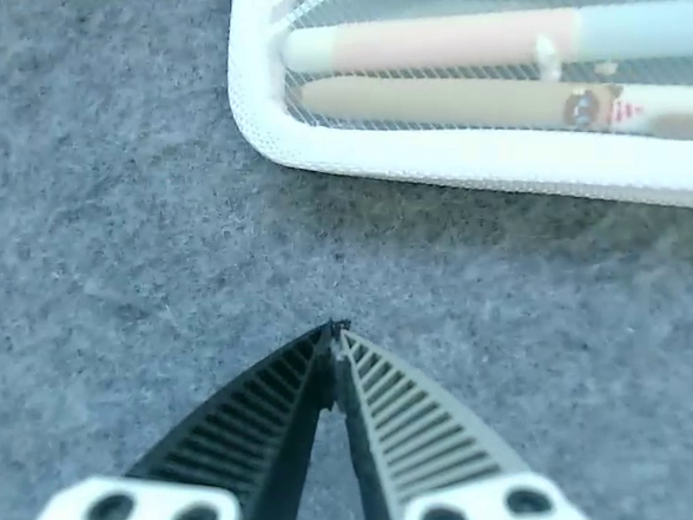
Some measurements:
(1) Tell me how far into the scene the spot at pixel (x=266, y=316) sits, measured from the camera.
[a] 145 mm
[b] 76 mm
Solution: [a] 145 mm
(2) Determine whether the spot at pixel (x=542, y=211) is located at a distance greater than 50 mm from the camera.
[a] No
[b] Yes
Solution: [b] Yes
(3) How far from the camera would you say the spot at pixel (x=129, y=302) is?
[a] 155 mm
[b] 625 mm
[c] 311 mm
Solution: [a] 155 mm
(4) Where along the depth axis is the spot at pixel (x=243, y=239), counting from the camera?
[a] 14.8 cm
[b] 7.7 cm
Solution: [a] 14.8 cm
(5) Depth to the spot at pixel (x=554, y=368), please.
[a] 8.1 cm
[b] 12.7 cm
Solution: [b] 12.7 cm
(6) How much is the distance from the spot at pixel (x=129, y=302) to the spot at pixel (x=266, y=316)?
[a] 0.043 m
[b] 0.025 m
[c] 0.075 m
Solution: [a] 0.043 m
